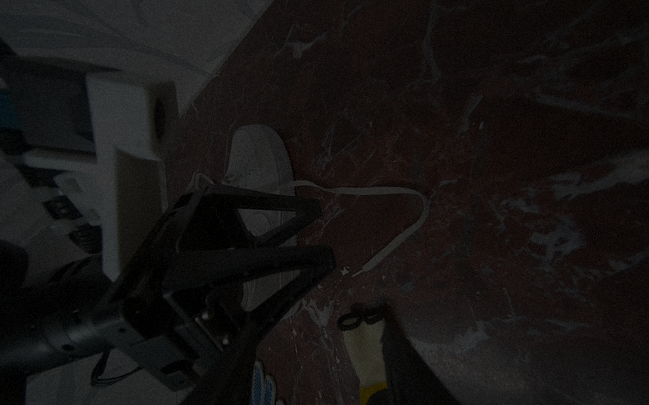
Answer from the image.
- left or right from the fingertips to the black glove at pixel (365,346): right
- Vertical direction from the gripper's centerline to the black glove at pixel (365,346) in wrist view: down
